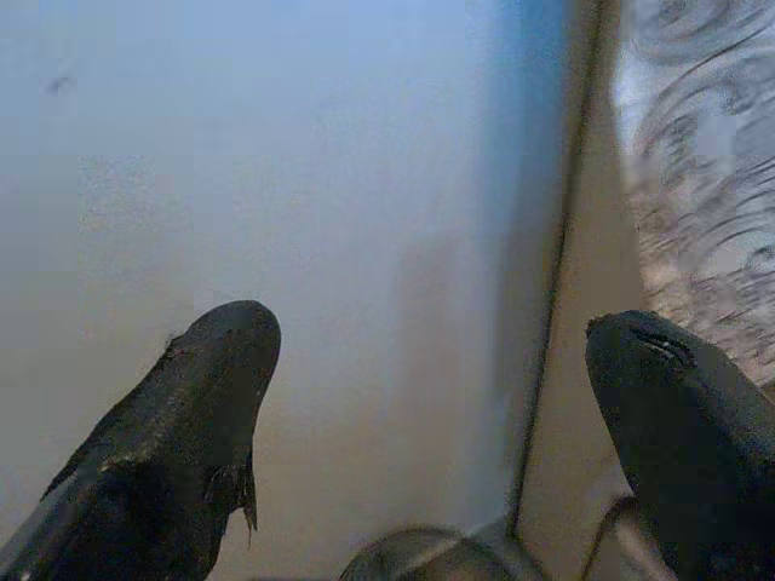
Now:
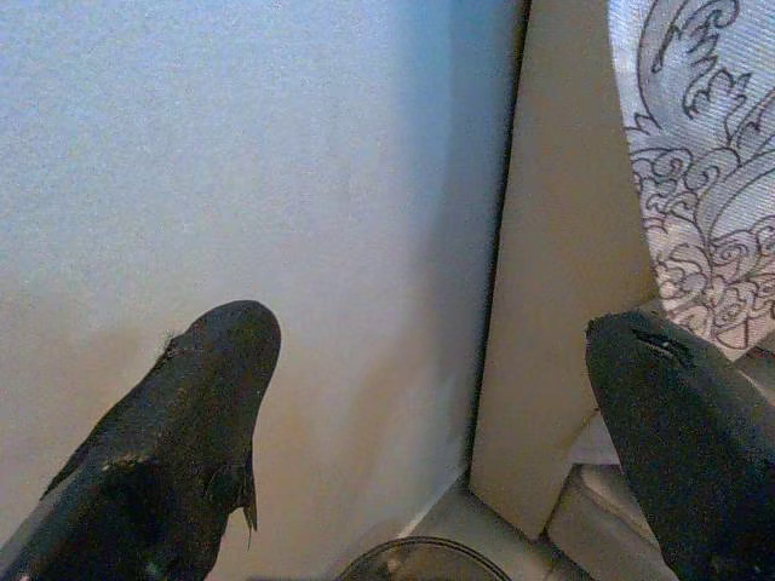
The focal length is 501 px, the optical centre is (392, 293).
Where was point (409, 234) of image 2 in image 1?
[488, 258]
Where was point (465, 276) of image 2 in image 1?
[536, 310]
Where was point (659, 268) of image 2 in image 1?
[652, 297]
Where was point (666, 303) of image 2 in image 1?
hidden
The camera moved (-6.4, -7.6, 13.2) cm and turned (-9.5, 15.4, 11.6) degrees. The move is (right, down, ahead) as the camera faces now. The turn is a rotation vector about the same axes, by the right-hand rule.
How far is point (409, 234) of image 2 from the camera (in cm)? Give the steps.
In image 1: (488, 258)
Lens distortion: small
Corrected for the turn = (488, 258) rotated by (9.5, -15.4, -11.6) degrees = (336, 169)
Shift in x = 336 - 409 = -73 px
Pixels from centre = 336 - 392 = -56 px
Depth = (focal length * move right - pixels from centre * move ahead) / shift = (501 * (-6.4) - (-56) * 13.2) / (-73) = (-3206.4 - (-739.2)) / (-73) = -2467.2 / (-73) = 33.8 cm
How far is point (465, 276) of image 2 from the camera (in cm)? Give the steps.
In image 1: (536, 310)
Lens distortion: small
Corrected for the turn = (536, 310) rotated by (9.5, -15.4, -11.6) degrees = (391, 212)
Shift in x = 391 - 465 = -74 px
Pixels from centre = 391 - 392 = -1 px
Depth = (focal length * move right - pixels from centre * move ahead) / shift = (501 * (-6.4) - (-1) * 13.2) / (-74) = (-3206.4 - (-13.2)) / (-74) = -3193.2 / (-74) = 43.2 cm
